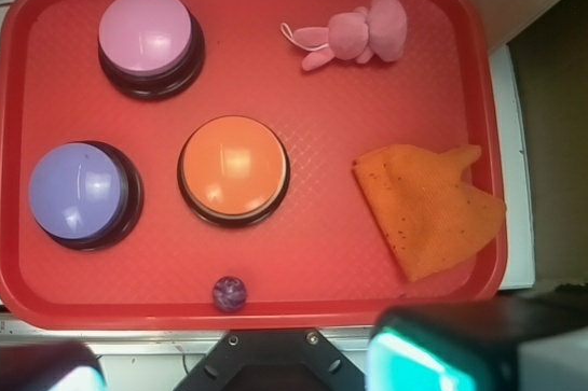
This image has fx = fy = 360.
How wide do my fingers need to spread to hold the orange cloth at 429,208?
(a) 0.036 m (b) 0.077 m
(b) 0.077 m
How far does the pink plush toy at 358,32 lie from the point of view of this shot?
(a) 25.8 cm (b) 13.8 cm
(a) 25.8 cm
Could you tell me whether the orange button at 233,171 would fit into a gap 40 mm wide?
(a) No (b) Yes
(a) No
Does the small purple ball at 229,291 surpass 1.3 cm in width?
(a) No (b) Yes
(b) Yes
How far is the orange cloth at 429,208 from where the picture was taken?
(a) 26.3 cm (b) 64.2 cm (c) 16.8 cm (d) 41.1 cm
(a) 26.3 cm
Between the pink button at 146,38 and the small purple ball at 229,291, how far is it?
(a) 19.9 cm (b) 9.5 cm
(a) 19.9 cm
